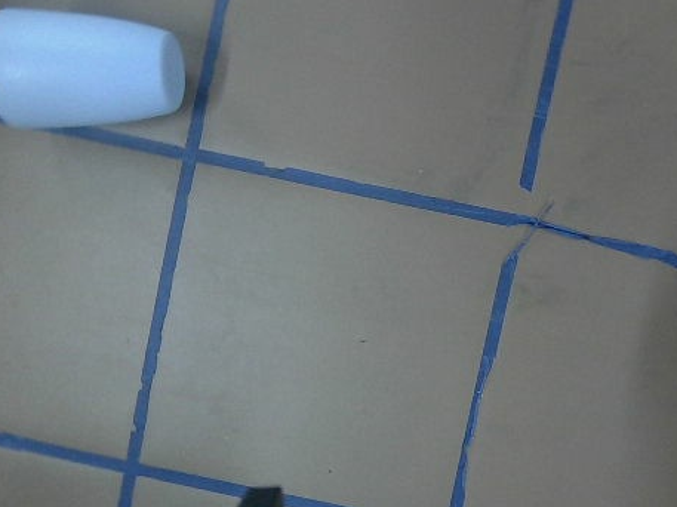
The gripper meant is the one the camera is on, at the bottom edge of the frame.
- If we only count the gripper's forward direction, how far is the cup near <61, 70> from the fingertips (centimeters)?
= 29
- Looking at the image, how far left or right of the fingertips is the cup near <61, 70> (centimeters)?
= left: 25
